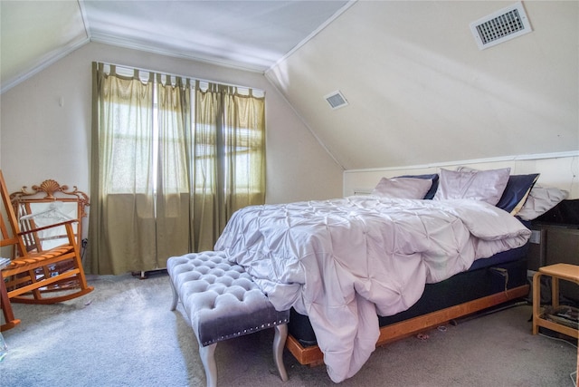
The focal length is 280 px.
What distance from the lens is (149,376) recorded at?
4.74ft

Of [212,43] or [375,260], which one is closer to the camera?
[375,260]

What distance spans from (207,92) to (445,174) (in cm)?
280

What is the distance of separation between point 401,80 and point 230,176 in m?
2.17

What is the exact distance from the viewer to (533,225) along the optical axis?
2.37 meters

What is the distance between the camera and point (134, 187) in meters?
3.01

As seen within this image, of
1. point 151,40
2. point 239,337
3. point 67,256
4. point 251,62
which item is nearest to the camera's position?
point 239,337

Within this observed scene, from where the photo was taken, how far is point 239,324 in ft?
4.29

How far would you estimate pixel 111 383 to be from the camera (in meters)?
1.39

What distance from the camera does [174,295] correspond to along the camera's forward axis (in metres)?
2.14

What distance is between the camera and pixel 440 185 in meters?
2.81

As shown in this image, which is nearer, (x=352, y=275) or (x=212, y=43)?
(x=352, y=275)

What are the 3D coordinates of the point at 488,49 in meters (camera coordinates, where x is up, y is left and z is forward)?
(1.05, -1.46, 2.06)

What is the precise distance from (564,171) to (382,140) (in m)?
1.72

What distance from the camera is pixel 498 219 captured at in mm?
2023

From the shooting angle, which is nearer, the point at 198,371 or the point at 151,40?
the point at 198,371

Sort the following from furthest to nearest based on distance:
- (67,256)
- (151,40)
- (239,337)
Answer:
1. (151,40)
2. (67,256)
3. (239,337)

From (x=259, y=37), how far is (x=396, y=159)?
2.21 m

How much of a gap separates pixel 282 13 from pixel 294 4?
156 millimetres

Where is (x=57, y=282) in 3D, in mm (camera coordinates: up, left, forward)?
(-819, 2144, 2600)

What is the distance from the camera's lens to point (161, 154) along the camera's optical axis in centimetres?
313

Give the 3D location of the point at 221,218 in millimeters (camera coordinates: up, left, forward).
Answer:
(-311, 839, 3455)

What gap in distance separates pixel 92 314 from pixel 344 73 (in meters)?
3.18
